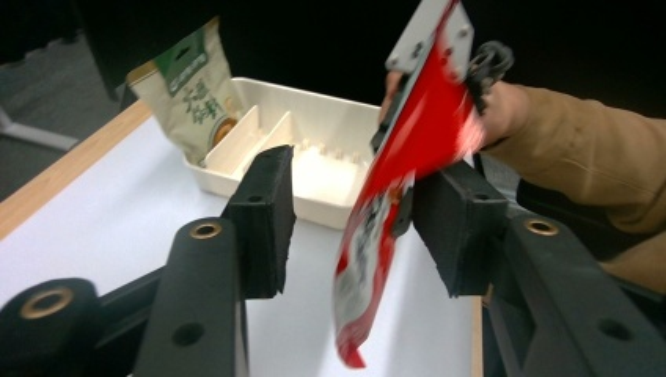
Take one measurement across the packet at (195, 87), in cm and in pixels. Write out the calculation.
True size ~ 12.1 cm
Edges: (170, 47), (225, 133)
Size in the image = sqrt((225 - 170)**2 + (133 - 47)**2) = 102 px
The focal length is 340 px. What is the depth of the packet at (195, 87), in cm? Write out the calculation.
Distance = focal length * true size / size in the image = 340 * 12.1 / 102 = 40.3 cm
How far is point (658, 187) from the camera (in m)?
0.32
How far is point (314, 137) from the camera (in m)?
0.48
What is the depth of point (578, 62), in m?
0.71
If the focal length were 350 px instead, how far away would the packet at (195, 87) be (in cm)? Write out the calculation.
Distance = focal length * true size / size in the image = 350 * 12.1 / 102 = 41.5 cm
